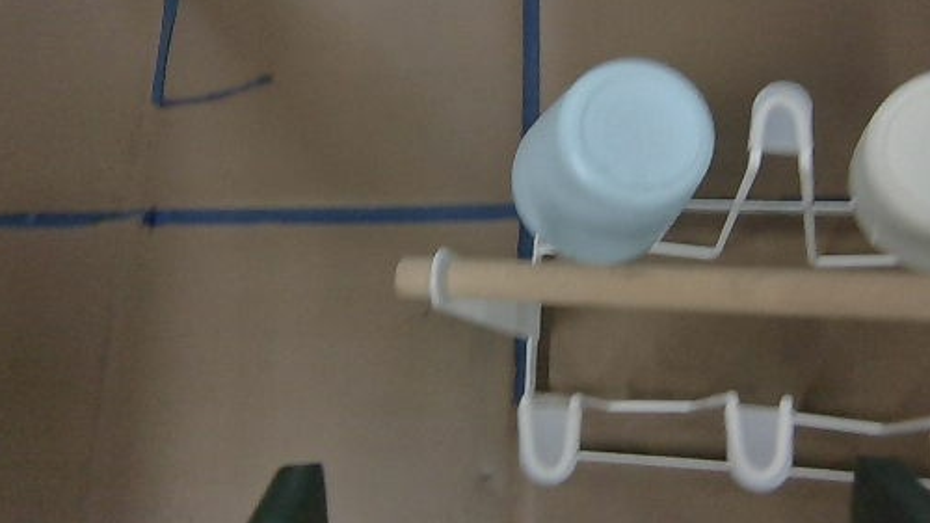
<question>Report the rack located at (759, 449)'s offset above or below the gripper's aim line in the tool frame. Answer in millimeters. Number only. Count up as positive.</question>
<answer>-39</answer>
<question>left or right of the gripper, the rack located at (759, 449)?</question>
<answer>right</answer>
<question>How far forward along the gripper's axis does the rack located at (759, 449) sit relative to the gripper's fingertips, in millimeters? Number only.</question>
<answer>101</answer>
